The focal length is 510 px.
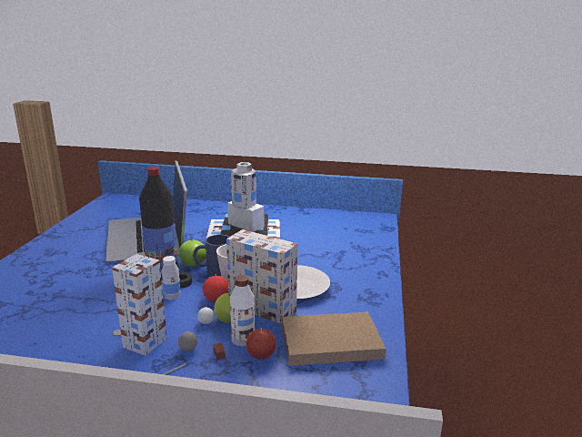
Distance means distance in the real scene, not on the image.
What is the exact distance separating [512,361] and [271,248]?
182.0 cm

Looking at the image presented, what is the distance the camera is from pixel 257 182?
6.415 ft

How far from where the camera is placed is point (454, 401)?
220.7cm

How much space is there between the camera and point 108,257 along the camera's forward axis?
59.79 inches

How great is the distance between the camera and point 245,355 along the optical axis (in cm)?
111.3

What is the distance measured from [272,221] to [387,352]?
665 millimetres

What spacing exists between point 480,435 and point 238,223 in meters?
1.334

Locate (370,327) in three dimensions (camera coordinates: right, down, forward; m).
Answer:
(0.183, 0.250, 1.169)

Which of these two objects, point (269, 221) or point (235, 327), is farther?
point (269, 221)

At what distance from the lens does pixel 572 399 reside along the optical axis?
2232 millimetres

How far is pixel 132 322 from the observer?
108.8 cm

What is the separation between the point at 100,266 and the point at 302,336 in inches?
27.39

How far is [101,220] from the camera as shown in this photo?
181.0 centimetres

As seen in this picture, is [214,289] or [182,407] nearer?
[182,407]

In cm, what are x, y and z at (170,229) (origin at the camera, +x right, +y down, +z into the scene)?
(-32.8, 3.1, 138.4)

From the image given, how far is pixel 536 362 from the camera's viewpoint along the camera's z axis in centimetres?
246.3

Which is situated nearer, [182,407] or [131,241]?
[182,407]
